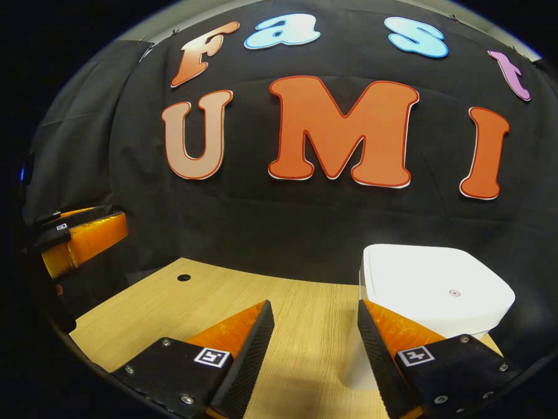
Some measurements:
From the viewpoint of this photo, the wooden table located at (x=173, y=306) is 44 cm away.
From the viewpoint of this photo, the spot at pixel (x=298, y=293) is 53 cm away.
From the viewpoint of this photo, the spot at pixel (x=261, y=246) is 59 cm away.
From the viewpoint of this photo, the spot at pixel (x=465, y=238) is 39 cm away.
From the viewpoint of this photo, the spot at pixel (x=356, y=269) is 53 cm away.
